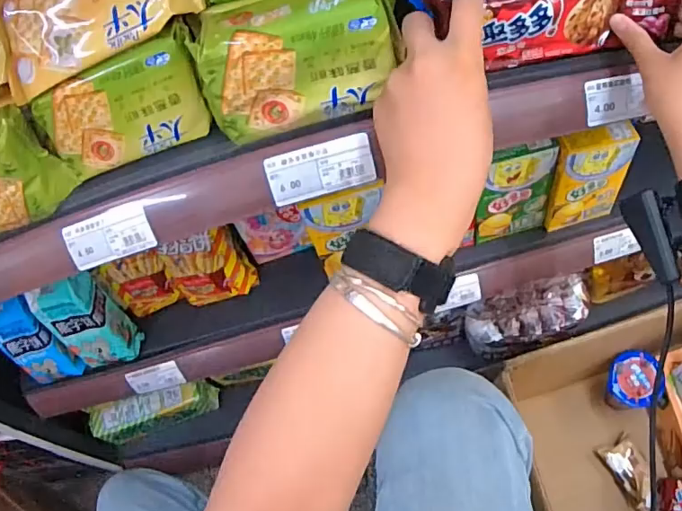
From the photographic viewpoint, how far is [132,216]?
0.41 meters

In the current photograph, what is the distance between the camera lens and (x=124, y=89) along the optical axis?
0.36m

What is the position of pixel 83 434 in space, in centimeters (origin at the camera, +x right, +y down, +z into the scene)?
(-47.0, 30.3, 86.7)

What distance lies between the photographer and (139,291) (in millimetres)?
670

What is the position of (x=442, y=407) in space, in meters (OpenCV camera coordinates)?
(0.087, 0.138, 0.483)

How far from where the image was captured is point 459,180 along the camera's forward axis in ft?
1.00

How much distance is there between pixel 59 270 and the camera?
0.42 m

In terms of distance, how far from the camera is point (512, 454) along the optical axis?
482mm

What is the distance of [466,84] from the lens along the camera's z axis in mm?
296

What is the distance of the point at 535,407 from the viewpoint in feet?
3.21

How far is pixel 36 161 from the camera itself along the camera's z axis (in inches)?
14.75

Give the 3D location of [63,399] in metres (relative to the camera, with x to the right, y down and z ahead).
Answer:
(-0.398, 0.194, 0.687)

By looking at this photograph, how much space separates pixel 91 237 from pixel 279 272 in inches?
12.71
